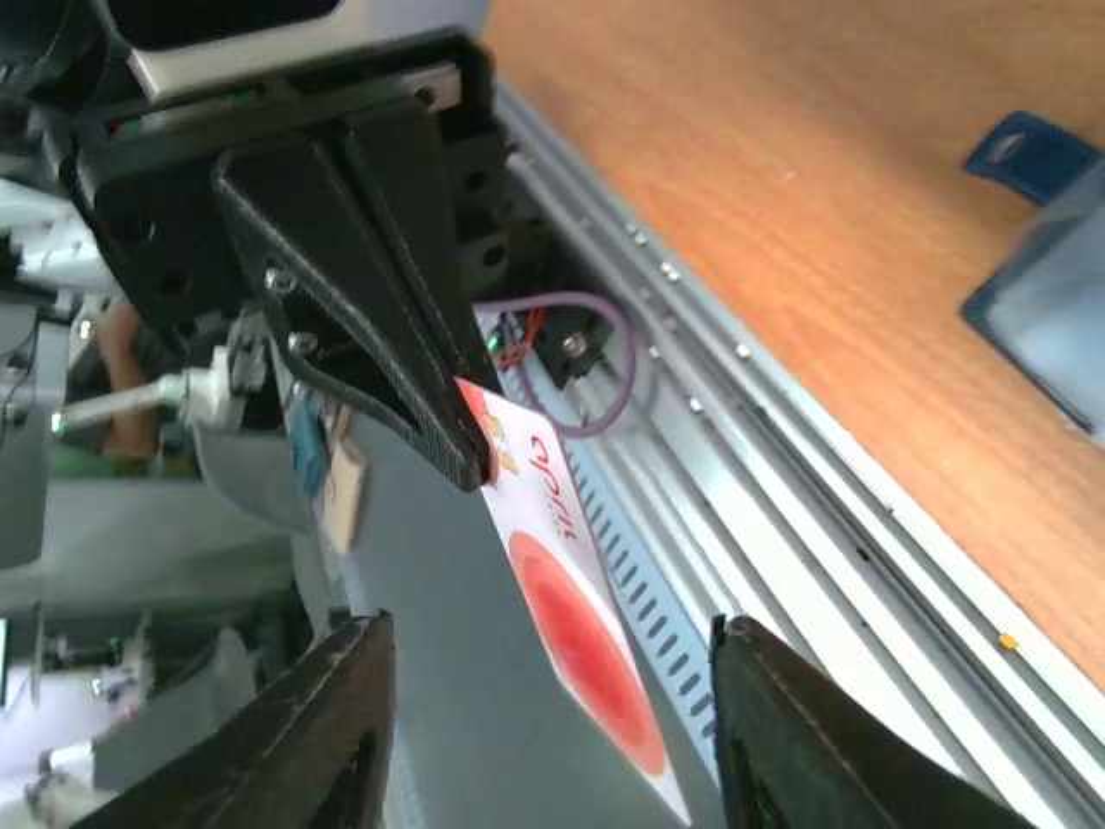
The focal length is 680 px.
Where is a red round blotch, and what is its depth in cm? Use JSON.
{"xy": [584, 651], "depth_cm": 12.6}
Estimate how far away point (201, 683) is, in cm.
158.7
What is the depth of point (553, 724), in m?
0.434
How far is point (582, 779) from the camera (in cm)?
40.7
